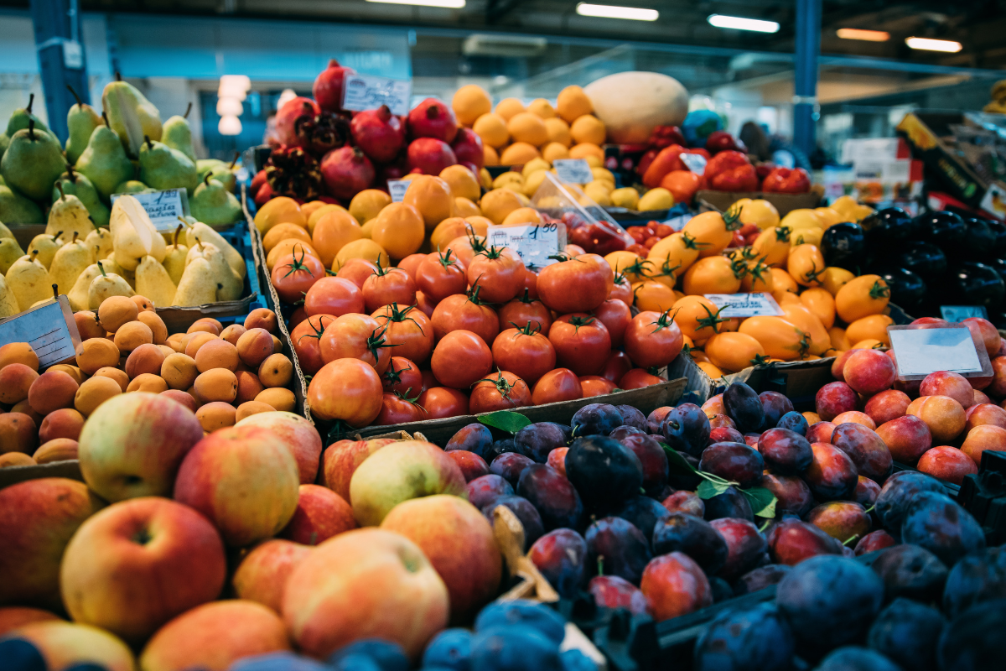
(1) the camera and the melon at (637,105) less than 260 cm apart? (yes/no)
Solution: Yes.
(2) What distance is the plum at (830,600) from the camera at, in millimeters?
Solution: 373
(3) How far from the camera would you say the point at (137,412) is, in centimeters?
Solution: 39.8
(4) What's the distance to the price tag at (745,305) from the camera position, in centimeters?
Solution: 83.4
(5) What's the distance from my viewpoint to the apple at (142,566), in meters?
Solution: 0.345
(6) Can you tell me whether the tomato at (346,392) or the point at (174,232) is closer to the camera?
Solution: tomato at (346,392)
